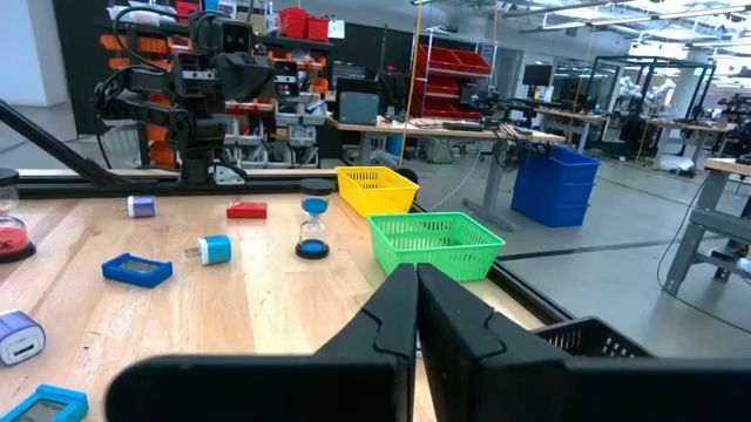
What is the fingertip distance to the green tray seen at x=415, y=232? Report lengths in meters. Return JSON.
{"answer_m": 0.43}
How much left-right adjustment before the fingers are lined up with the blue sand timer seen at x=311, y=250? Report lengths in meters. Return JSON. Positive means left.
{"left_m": 0.10}
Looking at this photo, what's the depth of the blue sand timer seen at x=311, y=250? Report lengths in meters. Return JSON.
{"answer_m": 0.51}
